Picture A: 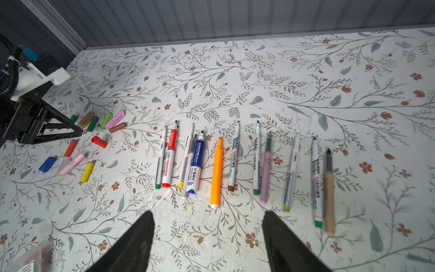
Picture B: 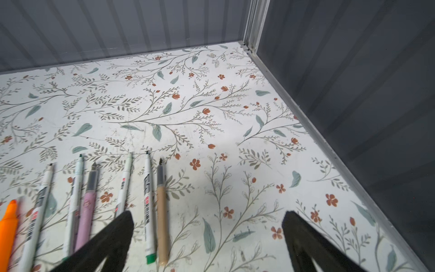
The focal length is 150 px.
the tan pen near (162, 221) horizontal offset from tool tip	left: 56 millimeters
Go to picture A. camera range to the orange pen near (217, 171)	273 millimeters
